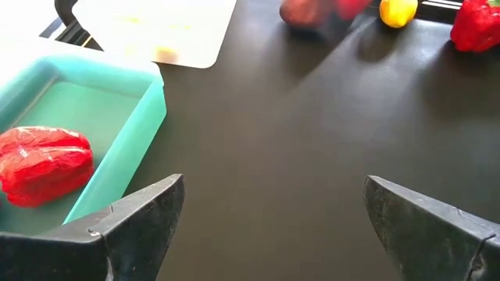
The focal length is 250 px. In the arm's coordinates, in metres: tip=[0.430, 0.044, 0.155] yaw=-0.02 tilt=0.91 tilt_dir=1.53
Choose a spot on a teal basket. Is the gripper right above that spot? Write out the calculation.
Teal basket: at (149, 102)
Spot straight below the gripper: (259, 249)
Gap right in the image: about -0.116 m
Gap up in the image: about 0.136 m
Image right, in the arm's axes = (cos(yaw), sin(yaw)) = (cos(-0.02), sin(-0.02)) = (1.000, -0.020)
Image up, in the arm's axes = (-sin(yaw), cos(yaw)) = (0.020, 1.000)
Move = gap right * image right + gap up * image up = -0.116 * (1.000, -0.020) + 0.136 * (0.020, 1.000) = (-0.113, 0.138) m
New position = tip + move = (0.430, 0.044) + (-0.113, 0.138) = (0.317, 0.182) m
Distance to move = sqrt((-0.113)^2 + 0.138^2) = 0.178 m
Lined up (within 0.02 m)? 0.178 >= 0.02, so no
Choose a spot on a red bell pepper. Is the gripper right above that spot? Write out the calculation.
Red bell pepper: at (43, 165)
Spot straight below the gripper: (259, 249)
Gap right in the image: about -0.200 m
Gap up in the image: about 0.064 m
Image right, in the arm's axes = (cos(yaw), sin(yaw)) = (cos(-0.02), sin(-0.02)) = (1.000, -0.020)
Image up, in the arm's axes = (-sin(yaw), cos(yaw)) = (0.020, 1.000)
Move = gap right * image right + gap up * image up = -0.200 * (1.000, -0.020) + 0.064 * (0.020, 1.000) = (-0.199, 0.068) m
New position = tip + move = (0.430, 0.044) + (-0.199, 0.068) = (0.231, 0.112) m
Distance to move = sqrt((-0.199)^2 + 0.068^2) = 0.210 m
Lined up (within 0.02 m)? 0.210 >= 0.02, so no
